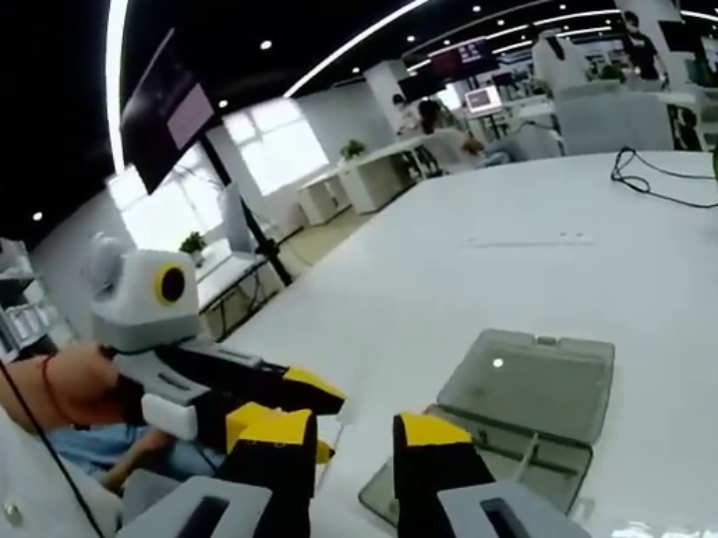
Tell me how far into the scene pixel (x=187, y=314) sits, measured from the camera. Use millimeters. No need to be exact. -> 178
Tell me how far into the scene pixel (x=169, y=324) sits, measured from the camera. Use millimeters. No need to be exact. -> 162
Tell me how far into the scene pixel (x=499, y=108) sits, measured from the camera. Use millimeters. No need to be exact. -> 2170
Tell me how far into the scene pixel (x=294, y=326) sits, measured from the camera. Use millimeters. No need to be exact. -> 614
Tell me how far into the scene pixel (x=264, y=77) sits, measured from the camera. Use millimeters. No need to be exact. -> 4207
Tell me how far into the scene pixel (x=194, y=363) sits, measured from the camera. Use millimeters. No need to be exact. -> 175
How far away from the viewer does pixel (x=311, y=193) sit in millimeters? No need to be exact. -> 4772
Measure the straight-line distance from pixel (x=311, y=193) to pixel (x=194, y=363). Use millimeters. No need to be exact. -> 4834
